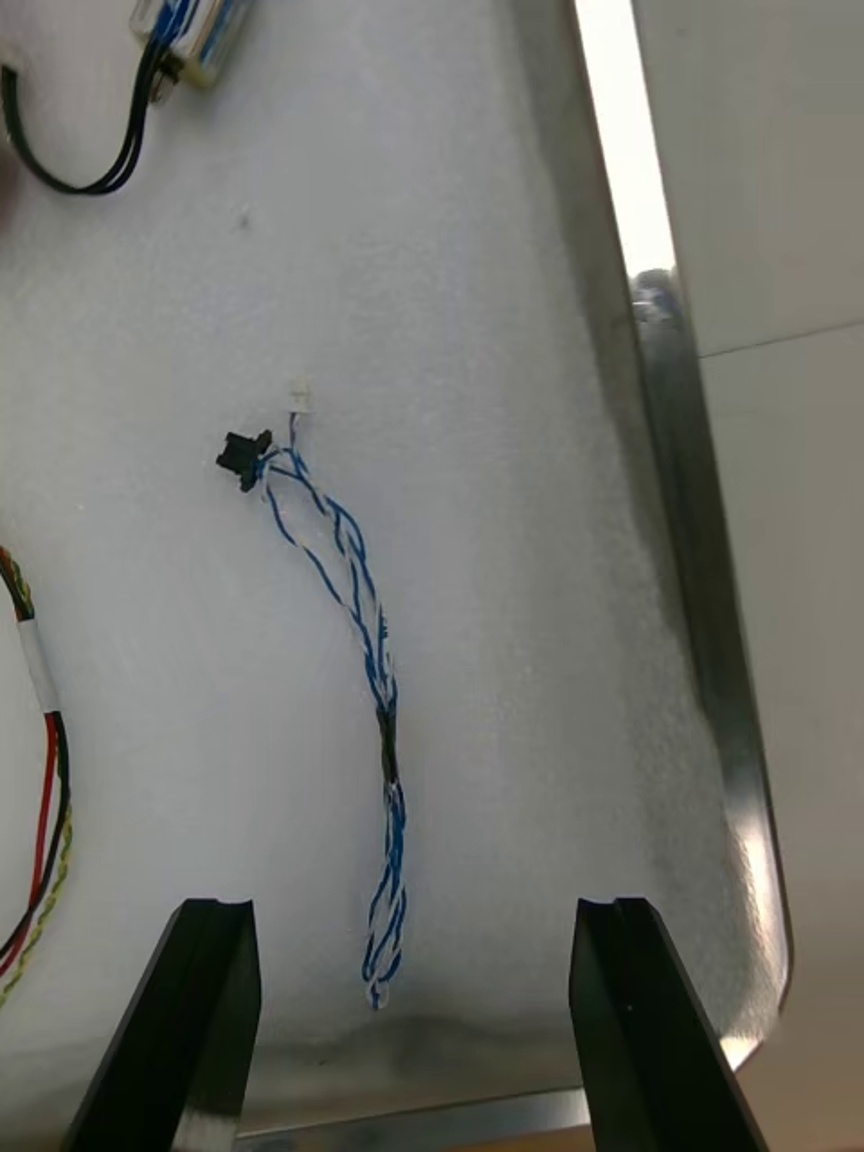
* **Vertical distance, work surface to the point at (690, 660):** 1.8 centimetres.
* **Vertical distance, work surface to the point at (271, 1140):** 2.6 centimetres.
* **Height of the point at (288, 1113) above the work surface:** 2.0 centimetres.
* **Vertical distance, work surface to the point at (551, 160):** 0.0 centimetres.
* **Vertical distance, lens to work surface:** 17.5 centimetres.
